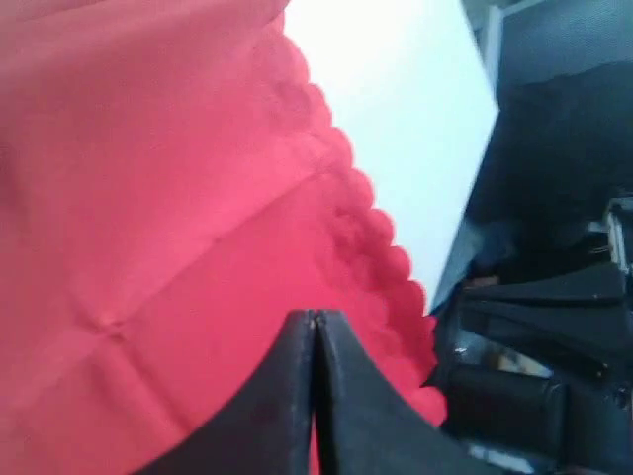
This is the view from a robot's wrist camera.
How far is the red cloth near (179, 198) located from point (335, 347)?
17.8 cm
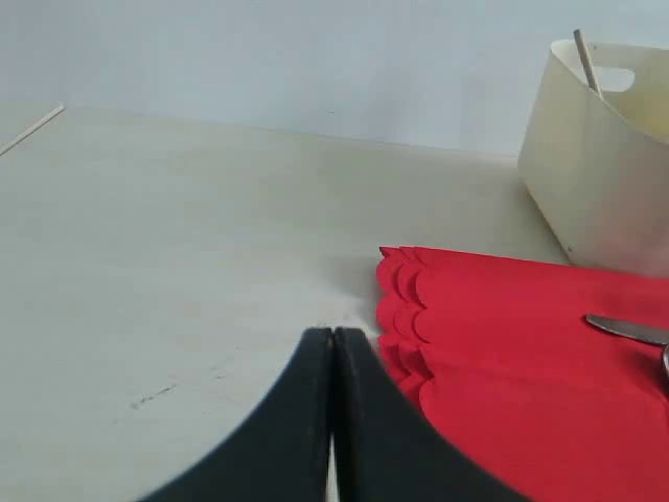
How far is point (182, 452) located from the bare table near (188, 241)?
20.9 cm
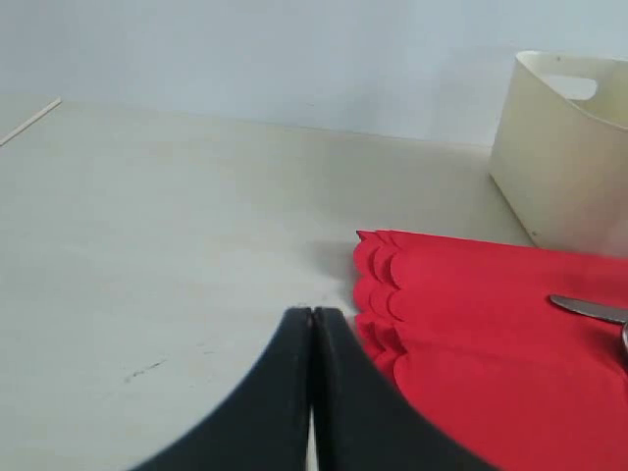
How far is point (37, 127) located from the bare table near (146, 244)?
30.4 cm
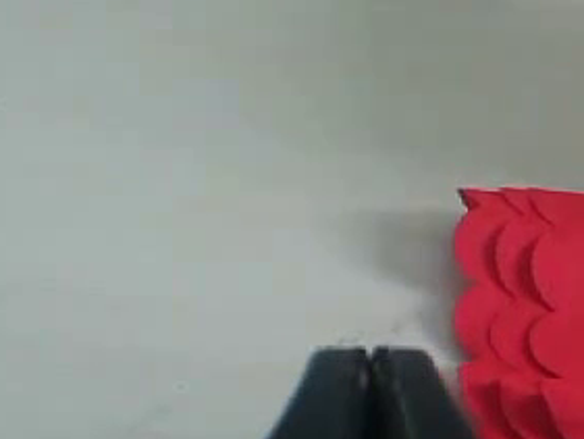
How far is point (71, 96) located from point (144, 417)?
21.3 cm
